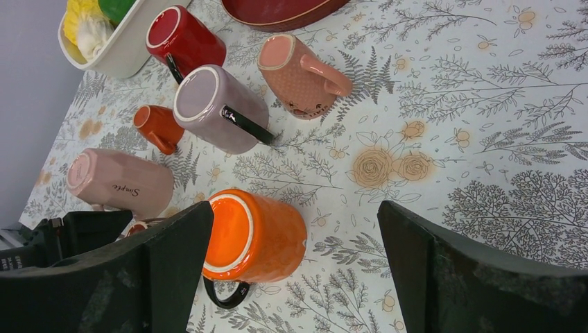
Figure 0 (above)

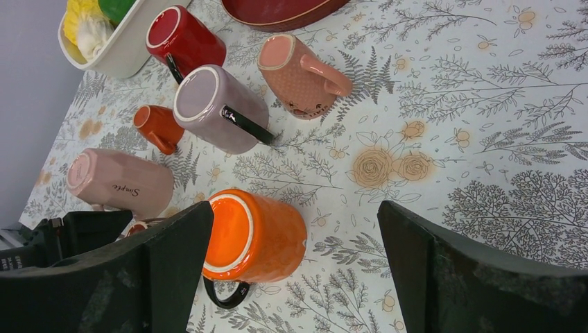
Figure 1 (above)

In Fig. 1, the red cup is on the left.
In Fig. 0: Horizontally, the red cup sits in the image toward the left.
